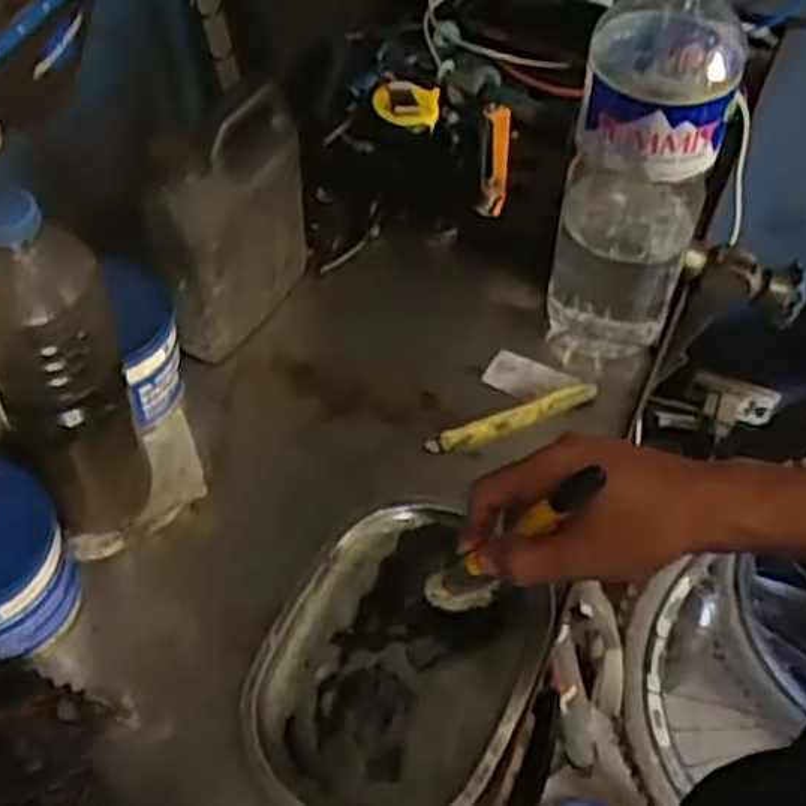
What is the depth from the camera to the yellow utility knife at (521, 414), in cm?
71.3
